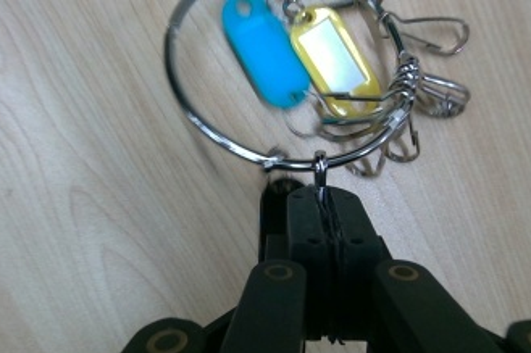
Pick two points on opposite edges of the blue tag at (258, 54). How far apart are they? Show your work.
True size ≈ 2.1 cm
Opposite edges: (241, 64), (288, 38)
Size in the image = sqrt((288 - 241)^2 + (64 - 38)^2) = 54 px
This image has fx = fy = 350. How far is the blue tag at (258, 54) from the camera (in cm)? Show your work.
Distance from the camera = focal length * true size / size in the image = 350 * 2.1 / 54 = 13.6 cm
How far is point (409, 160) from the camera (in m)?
0.147
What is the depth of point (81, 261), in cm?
14.6
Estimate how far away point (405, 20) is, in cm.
14.0
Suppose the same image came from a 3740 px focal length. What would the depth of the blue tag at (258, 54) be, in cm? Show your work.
Distance from the camera = focal length * true size / size in the image = 3740 * 2.1 / 54 = 145.4 cm
